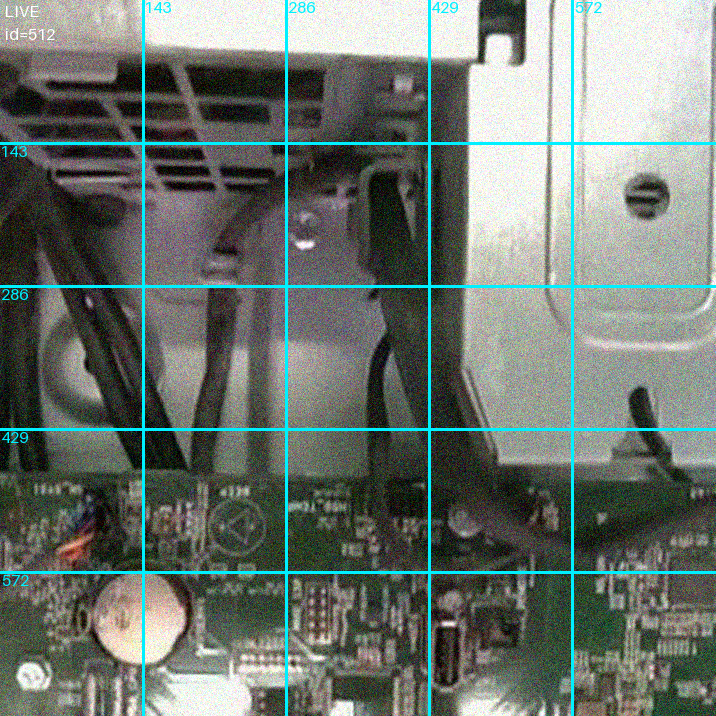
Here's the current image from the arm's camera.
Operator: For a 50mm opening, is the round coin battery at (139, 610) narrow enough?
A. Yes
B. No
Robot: A
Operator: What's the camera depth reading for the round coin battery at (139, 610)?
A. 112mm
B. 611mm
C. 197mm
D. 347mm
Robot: C
